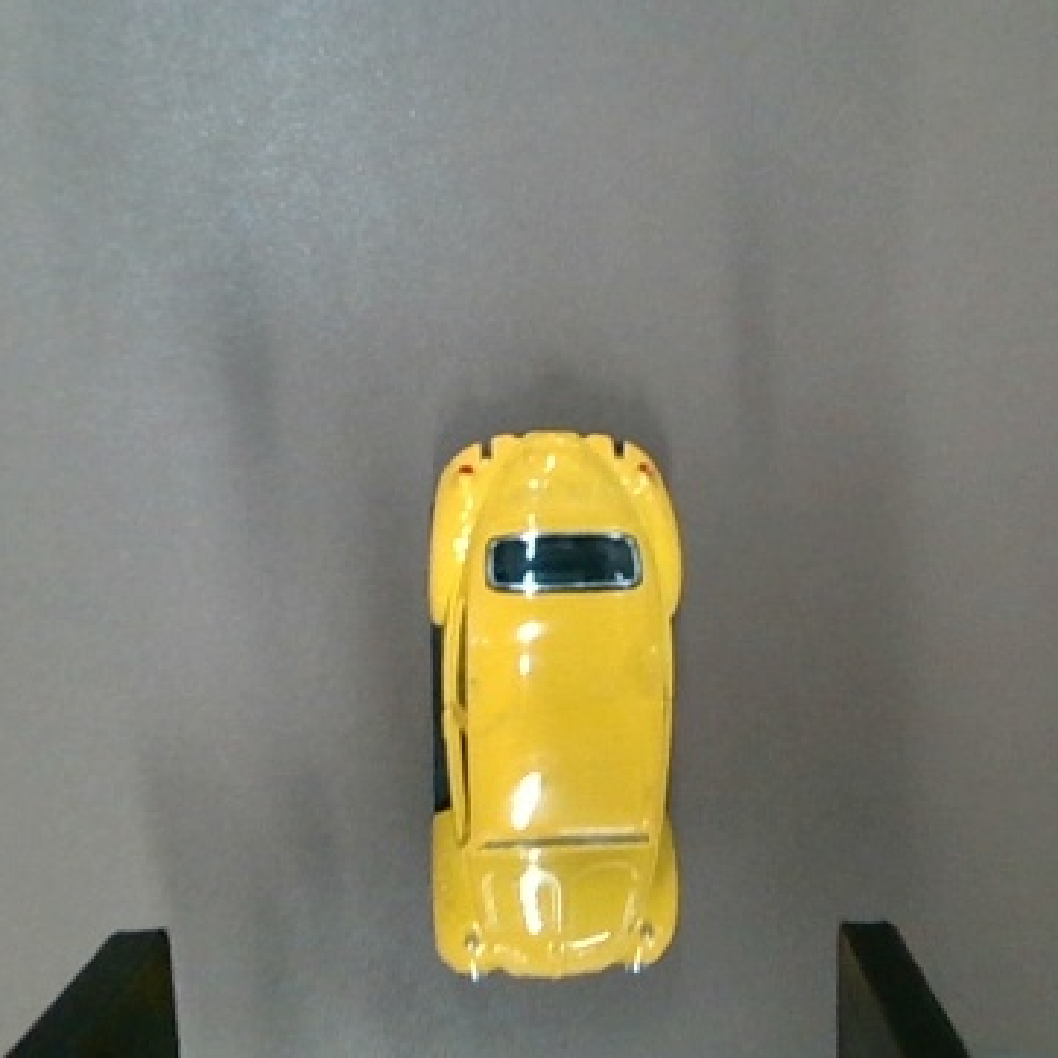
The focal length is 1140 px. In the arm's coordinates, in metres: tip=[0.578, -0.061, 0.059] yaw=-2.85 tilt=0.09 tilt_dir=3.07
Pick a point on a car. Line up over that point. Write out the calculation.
Car: pixel (553, 702)
Going straight down, the gripper lands at: (505, 835)
Error right in the image ≈ 0.009 m
Error up in the image ≈ 0.024 m
Image right, in the arm's axes = (cos(yaw), sin(yaw)) = (cos(-2.85), sin(-2.85)) = (-0.958, -0.287)
Image up, in the arm's axes = (-sin(yaw), cos(yaw)) = (0.287, -0.958)
Move = error right · image right + error up · image up = 0.009 · (-0.958, -0.287) + 0.024 · (0.287, -0.958) = (-0.002, -0.026) m
Target = tip + move = (0.578, -0.061) + (-0.002, -0.026) = (0.576, -0.087) m
Distance to move = √((-0.002)² + (-0.026)²) = 0.026 m
Lined up before moving (within 0.02 m)? 0.026 ≥ 0.02, so no
